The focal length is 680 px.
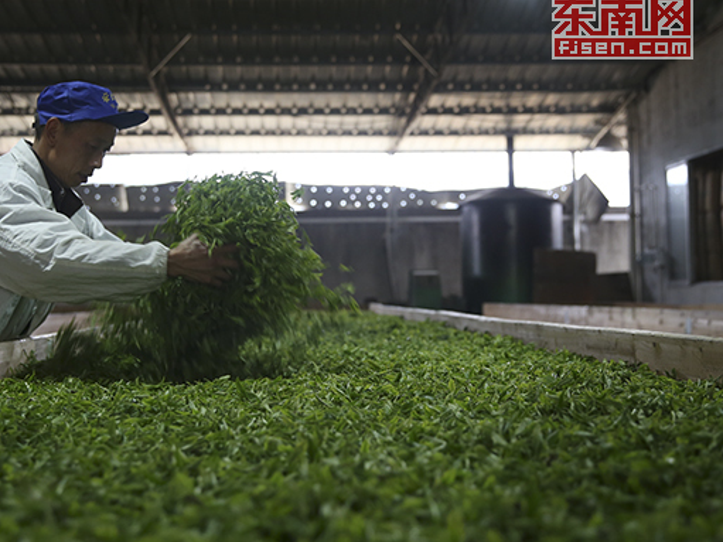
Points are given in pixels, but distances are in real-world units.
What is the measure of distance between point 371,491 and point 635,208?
12.2m

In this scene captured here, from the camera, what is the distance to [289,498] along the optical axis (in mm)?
1065

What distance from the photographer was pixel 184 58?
36.0 feet

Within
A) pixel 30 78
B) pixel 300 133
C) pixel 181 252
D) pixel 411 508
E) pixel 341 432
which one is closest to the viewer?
pixel 411 508

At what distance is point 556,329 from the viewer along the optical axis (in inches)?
133

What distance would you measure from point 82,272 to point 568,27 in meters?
9.27

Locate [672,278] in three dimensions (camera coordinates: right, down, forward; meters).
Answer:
(4.86, 0.12, 11.08)

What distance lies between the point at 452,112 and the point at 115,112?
36.2 ft

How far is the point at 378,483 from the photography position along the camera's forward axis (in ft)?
3.91

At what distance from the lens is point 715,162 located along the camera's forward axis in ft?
34.0

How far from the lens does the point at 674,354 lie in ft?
8.17

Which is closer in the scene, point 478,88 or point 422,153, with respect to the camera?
point 478,88

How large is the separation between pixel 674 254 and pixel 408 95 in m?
5.16

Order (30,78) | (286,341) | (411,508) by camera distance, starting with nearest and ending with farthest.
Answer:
(411,508), (286,341), (30,78)

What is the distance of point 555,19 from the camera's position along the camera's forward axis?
958 cm

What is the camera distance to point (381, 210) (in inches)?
539

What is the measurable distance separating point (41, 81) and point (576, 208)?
390 inches

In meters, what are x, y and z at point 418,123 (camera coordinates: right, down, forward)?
(1.07, -2.84, 13.32)

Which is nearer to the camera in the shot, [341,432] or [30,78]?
[341,432]

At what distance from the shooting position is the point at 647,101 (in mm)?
12098

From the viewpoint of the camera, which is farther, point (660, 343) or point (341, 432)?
point (660, 343)

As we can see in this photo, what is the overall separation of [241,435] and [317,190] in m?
12.6

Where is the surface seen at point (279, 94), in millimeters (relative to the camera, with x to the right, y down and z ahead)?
(-1474, -3142, 12032)
